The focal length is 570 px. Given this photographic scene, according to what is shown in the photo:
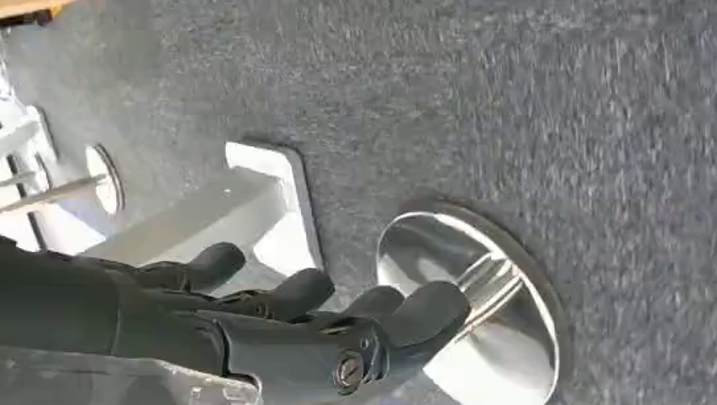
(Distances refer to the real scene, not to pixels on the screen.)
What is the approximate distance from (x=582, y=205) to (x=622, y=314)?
0.469 feet

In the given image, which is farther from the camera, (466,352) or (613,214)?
(466,352)

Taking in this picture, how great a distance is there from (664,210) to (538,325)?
0.234m

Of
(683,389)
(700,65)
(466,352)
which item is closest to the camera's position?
(700,65)

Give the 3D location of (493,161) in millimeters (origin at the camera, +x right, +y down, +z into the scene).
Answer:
(178, -57, 798)

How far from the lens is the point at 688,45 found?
22.61 inches

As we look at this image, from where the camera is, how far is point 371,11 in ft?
2.803

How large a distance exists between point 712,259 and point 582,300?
0.172 m

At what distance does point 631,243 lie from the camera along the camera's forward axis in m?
0.699

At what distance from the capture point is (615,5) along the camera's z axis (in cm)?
60.5

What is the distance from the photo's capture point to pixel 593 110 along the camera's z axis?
66.9cm

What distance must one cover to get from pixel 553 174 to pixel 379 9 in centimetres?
34.3

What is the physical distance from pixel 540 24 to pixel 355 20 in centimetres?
31.4

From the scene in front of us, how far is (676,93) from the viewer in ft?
1.966

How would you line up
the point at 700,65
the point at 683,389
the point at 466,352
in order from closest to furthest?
the point at 700,65
the point at 683,389
the point at 466,352

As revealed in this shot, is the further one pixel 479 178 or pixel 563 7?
pixel 479 178

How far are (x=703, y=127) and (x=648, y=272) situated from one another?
183 millimetres

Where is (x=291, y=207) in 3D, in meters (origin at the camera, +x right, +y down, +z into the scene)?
(-0.142, 0.010, 1.179)

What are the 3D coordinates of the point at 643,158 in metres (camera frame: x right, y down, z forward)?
(0.302, -0.048, 0.650)

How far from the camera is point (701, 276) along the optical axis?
25.88 inches

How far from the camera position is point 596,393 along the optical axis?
823mm

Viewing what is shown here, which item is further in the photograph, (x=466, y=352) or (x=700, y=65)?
(x=466, y=352)

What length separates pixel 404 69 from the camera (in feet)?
2.795
